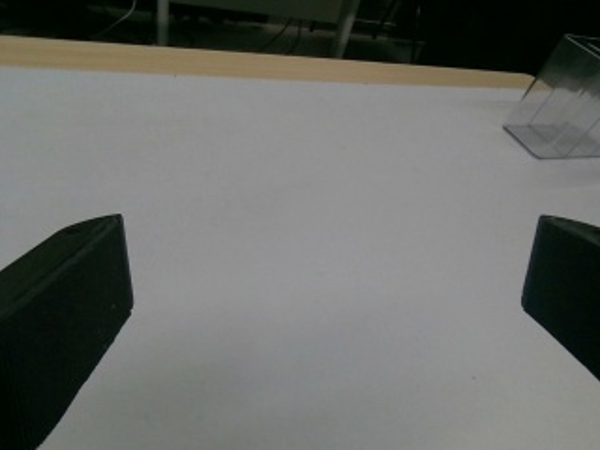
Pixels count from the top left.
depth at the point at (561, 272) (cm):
8.5
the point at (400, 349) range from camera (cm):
22.0
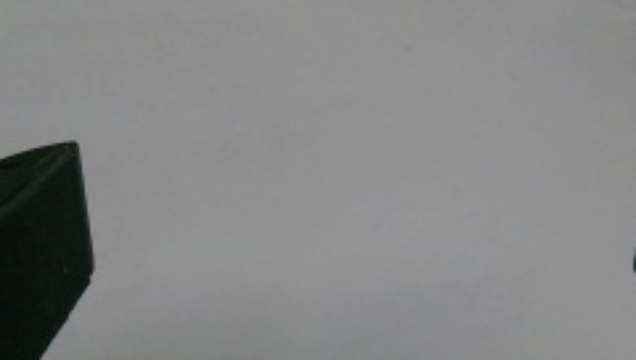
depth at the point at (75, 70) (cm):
27.1
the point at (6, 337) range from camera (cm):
7.2
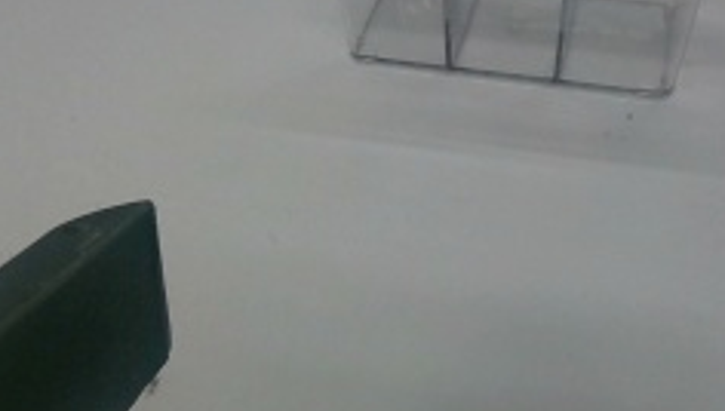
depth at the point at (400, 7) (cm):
25.1
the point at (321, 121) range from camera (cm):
25.1
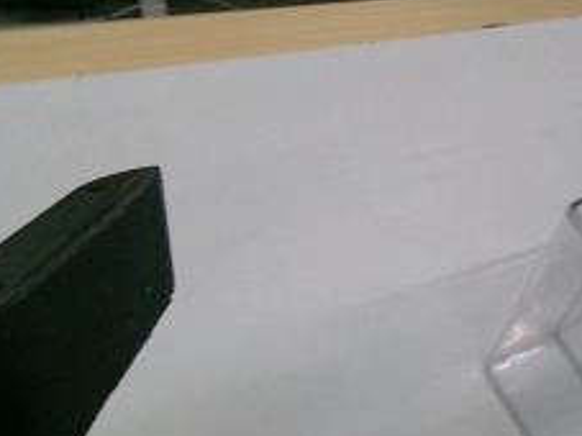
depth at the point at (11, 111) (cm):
34.1
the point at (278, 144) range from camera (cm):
32.9
